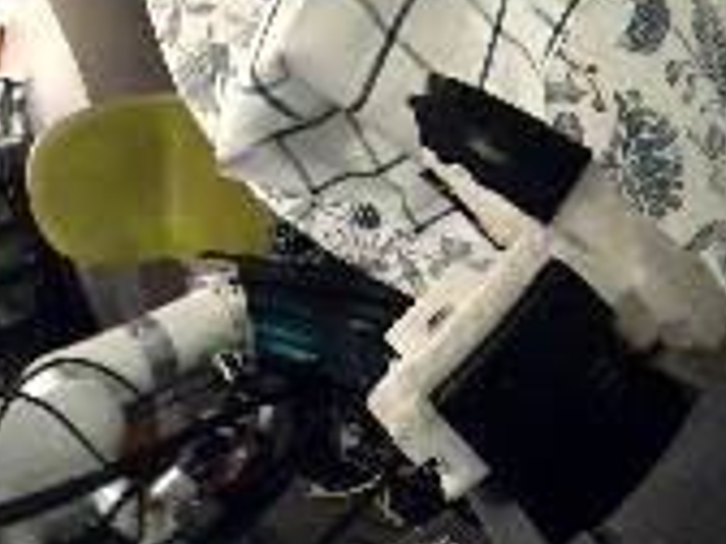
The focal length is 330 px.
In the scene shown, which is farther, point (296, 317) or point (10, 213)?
point (10, 213)

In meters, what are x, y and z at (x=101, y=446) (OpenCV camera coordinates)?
(-0.229, 0.174, 0.223)

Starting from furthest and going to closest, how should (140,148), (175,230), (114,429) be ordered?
(175,230) → (140,148) → (114,429)

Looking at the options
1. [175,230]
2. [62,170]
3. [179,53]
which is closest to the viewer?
[179,53]

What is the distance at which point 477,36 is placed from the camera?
0.475 feet

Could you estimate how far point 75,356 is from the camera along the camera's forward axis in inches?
11.18

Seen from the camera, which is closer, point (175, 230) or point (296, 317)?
point (296, 317)

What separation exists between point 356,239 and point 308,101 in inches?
6.62

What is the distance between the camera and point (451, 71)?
0.142 m

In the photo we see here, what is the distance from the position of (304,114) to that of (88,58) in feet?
8.977

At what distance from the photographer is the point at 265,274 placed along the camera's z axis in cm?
43.7

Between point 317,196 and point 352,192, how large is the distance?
0.88 inches

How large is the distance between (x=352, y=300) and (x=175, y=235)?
0.721 metres

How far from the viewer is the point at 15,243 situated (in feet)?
6.830

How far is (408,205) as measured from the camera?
0.219m

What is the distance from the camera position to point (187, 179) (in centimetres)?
80.3

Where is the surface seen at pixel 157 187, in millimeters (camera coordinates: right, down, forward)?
(-567, -236, 785)

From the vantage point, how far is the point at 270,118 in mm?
139

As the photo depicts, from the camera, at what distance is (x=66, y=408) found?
208 mm

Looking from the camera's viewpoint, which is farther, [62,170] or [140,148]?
[140,148]

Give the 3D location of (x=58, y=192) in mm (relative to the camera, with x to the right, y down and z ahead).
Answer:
(-736, -191, 568)

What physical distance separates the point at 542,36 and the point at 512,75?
64 millimetres

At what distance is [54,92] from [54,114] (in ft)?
0.681
